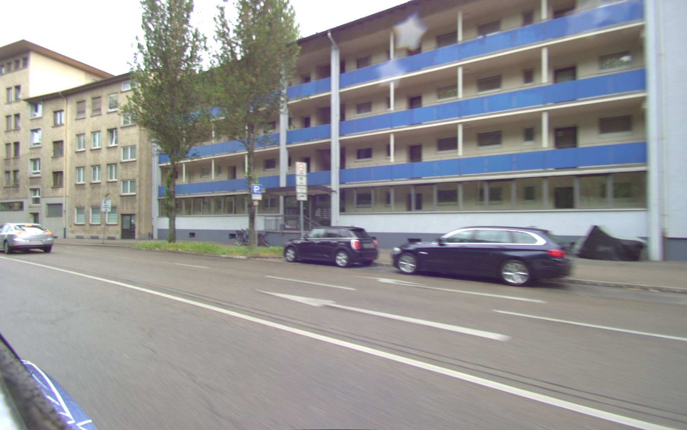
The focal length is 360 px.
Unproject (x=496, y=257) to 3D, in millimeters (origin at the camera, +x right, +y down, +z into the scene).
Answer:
(3981, 1076, 9005)

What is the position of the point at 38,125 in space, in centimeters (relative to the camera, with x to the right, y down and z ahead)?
(-2876, -818, 3427)

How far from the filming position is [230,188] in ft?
81.3

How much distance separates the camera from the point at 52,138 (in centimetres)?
3341

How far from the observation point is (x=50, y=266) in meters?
12.4

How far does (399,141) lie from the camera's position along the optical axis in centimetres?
1953

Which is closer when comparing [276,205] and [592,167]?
[592,167]

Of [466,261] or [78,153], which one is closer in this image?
[466,261]

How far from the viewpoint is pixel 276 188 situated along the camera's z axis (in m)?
22.5

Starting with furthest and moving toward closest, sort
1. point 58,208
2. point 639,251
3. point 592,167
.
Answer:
point 58,208 → point 592,167 → point 639,251

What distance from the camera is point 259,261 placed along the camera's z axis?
14.5 metres

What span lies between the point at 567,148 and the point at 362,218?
998cm

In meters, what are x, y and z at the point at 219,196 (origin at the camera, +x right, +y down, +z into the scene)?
(-8.43, -1.22, 25.30)

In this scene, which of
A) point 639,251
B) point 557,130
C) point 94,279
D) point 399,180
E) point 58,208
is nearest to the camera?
point 94,279

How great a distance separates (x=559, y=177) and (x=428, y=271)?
30.9 ft

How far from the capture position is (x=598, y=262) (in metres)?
12.5

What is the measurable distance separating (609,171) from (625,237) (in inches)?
96.9

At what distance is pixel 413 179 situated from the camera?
19.6 meters

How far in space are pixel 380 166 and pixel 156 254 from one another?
12969 mm

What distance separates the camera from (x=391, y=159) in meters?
19.9

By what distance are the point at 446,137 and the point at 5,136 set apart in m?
43.5

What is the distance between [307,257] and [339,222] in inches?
265

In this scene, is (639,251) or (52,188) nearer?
(639,251)
